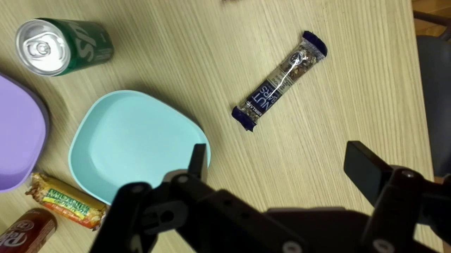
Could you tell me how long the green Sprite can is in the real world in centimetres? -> 10.8 cm
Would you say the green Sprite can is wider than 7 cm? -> no
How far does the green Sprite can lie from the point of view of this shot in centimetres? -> 27.7 cm
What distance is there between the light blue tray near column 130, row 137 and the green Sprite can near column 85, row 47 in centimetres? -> 15.5 cm
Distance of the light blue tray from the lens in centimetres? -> 39.3 cm
